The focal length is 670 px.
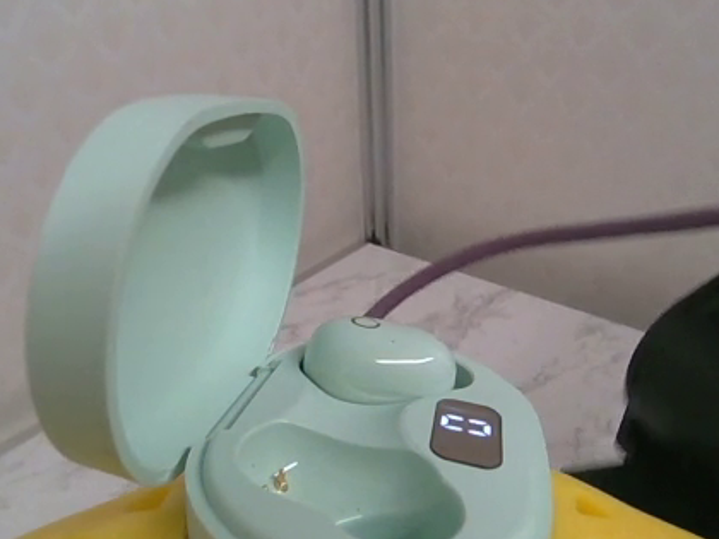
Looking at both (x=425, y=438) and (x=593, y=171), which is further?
(x=593, y=171)

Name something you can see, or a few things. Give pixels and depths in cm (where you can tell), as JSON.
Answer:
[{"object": "purple cable", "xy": [641, 225]}, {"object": "small lit display", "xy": [469, 433], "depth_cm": 8.2}]

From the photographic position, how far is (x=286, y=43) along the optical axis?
80.6 centimetres

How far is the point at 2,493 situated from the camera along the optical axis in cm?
57.0

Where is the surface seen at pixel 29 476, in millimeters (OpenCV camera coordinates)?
(-295, 185, 588)

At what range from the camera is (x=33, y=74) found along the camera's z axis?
578 millimetres

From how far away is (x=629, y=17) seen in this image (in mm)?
721

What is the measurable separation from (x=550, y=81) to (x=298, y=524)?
81.2cm

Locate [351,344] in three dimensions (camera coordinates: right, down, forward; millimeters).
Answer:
(-1, 11, 95)

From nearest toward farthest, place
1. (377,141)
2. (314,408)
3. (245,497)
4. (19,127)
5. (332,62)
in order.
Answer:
(245,497) → (314,408) → (19,127) → (332,62) → (377,141)

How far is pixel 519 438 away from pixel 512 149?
0.819 metres

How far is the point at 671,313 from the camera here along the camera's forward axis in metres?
0.195

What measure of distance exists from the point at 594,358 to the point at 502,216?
0.261 meters

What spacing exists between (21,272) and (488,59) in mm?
583

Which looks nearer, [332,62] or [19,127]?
[19,127]

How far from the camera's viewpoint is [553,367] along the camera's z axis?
0.710m

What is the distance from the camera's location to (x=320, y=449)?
0.079 meters

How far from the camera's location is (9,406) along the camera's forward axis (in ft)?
2.108
